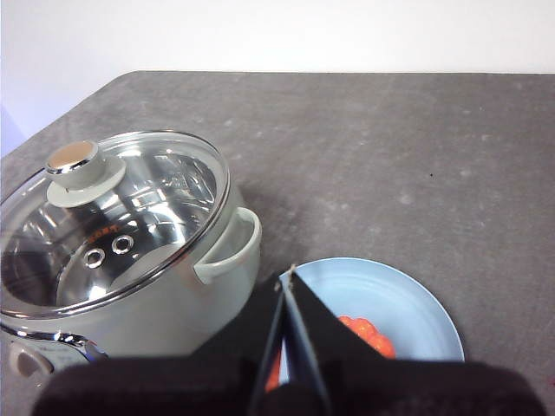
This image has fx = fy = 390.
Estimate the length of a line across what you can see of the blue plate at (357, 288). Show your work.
True span ≈ 15.5 cm
Edges: (321, 260), (463, 358)
Apparent span = sqrt((463 - 321)^2 + (358 - 260)^2) = 173 px
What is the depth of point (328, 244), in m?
0.458
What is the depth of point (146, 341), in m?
0.314
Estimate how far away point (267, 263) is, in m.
0.455
